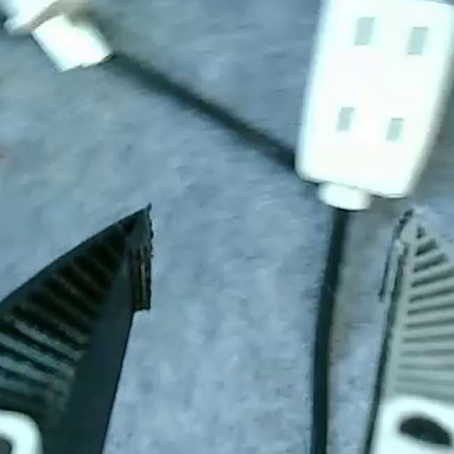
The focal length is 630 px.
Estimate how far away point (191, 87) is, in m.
0.17
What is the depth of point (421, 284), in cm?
10.1
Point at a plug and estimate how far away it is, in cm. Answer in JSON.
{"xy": [389, 45], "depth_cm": 14.8}
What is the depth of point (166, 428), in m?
0.22
